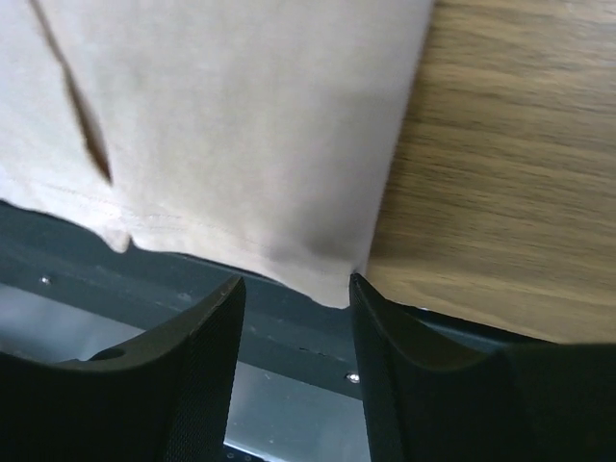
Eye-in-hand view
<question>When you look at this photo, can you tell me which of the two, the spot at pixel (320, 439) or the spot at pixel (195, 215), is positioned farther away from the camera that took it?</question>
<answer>spot at pixel (320, 439)</answer>
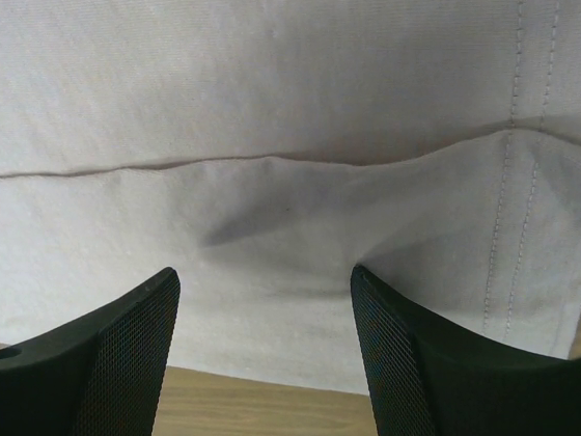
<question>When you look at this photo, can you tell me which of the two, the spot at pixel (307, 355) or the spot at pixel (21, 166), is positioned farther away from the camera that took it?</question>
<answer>spot at pixel (307, 355)</answer>
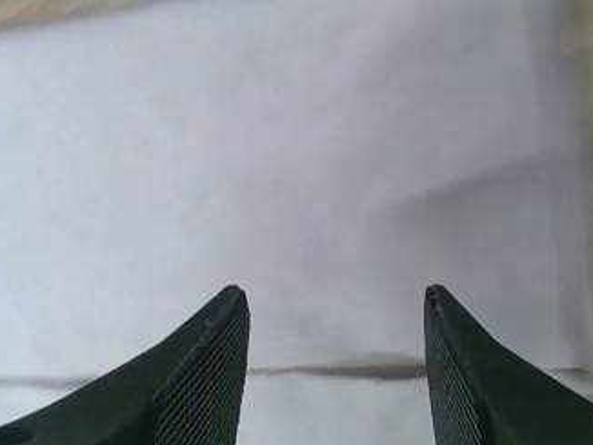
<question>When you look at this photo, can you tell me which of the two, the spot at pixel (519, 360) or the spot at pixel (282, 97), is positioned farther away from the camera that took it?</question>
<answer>spot at pixel (282, 97)</answer>
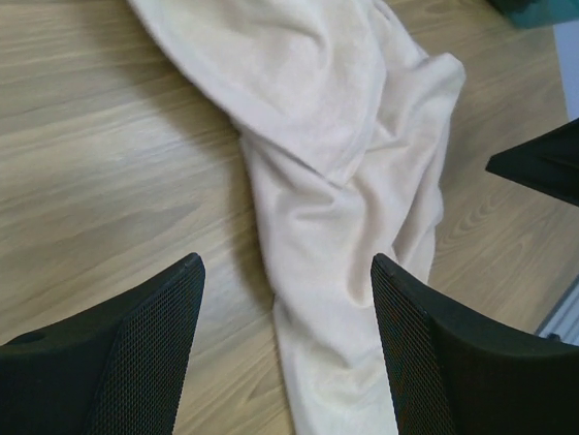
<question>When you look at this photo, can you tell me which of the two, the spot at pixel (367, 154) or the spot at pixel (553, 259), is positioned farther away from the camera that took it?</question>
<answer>spot at pixel (553, 259)</answer>
